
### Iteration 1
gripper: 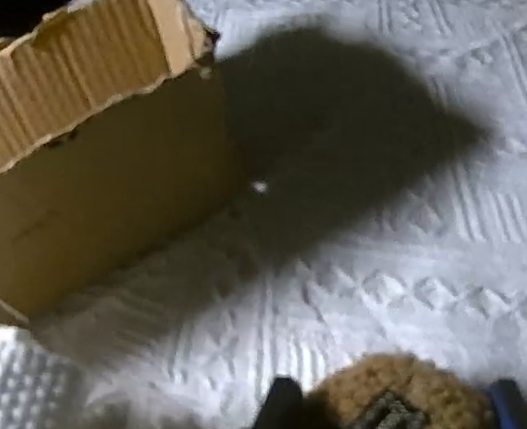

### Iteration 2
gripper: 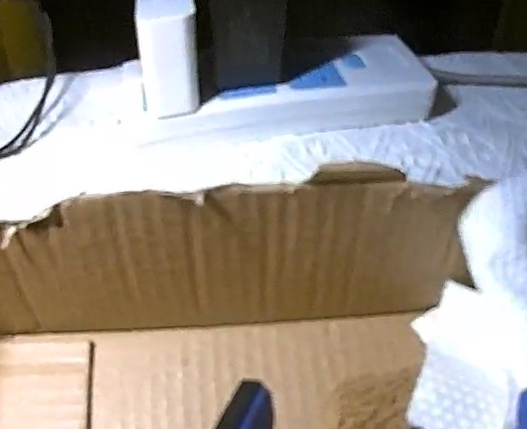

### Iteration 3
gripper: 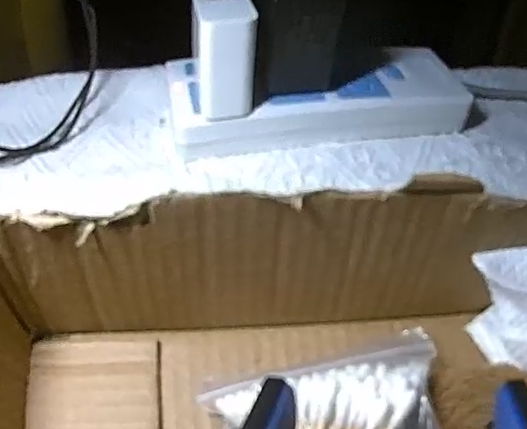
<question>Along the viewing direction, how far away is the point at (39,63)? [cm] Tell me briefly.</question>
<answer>Somewhere near 42.6 cm.</answer>
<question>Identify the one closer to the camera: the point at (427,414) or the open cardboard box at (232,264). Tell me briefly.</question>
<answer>Pretty sure it's the point at (427,414).</answer>
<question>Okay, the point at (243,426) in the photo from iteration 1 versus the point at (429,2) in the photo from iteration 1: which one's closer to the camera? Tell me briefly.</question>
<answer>It's the point at (243,426) in the photo from iteration 1.</answer>
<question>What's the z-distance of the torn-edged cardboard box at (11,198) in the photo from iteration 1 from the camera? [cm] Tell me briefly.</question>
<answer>Estimated at 14.4 cm.</answer>
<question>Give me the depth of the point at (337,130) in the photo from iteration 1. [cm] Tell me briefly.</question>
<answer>Close to 21.5 cm.</answer>
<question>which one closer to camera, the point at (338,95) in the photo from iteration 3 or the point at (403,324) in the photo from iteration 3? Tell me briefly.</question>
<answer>That would be the point at (403,324) in the photo from iteration 3.</answer>
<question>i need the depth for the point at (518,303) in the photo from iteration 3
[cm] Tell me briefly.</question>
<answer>About 16.3 cm from the camera.</answer>
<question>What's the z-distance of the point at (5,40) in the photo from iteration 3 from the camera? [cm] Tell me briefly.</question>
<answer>Its depth is about 39.2 cm.</answer>
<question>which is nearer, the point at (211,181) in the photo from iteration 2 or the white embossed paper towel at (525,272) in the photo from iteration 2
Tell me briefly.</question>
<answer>It's the white embossed paper towel at (525,272) in the photo from iteration 2.</answer>
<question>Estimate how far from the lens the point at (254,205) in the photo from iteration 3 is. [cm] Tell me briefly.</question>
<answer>I'd estimate 15.3 cm.</answer>
